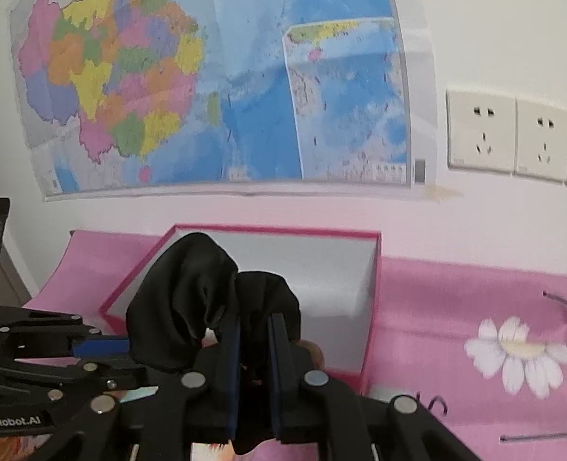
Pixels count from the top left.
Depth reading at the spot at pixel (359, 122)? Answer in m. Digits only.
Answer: 0.306
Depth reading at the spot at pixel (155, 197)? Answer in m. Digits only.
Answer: 0.476
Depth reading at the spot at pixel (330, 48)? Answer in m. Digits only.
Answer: 0.273
